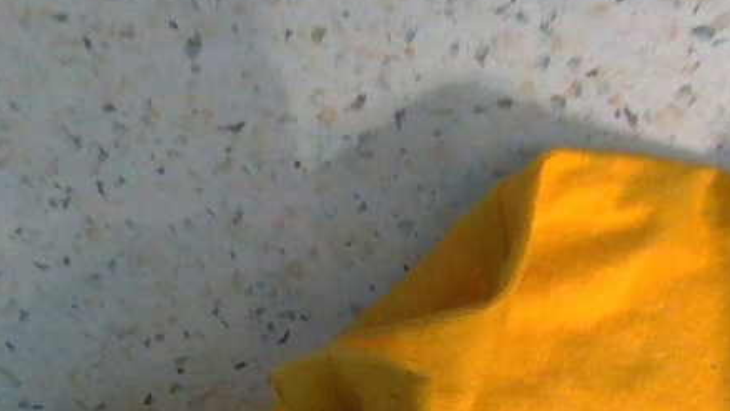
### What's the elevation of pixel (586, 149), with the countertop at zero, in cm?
0.0 cm

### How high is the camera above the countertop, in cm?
12.6 cm

